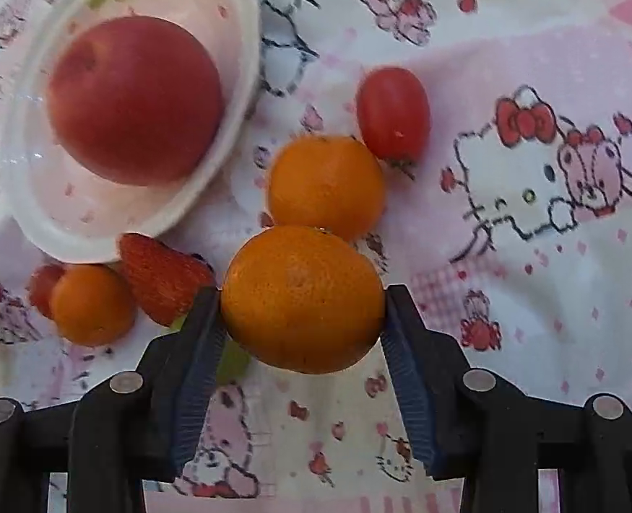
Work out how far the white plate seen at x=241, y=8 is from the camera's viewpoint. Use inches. 7.4 in
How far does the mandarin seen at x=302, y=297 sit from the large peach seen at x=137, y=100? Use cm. 11.2 cm
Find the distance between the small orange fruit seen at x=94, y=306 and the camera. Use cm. 19.2 cm
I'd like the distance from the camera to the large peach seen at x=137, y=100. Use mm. 160 mm
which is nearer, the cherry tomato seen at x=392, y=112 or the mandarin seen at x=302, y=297 The mandarin
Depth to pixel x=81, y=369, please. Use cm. 21.7 cm
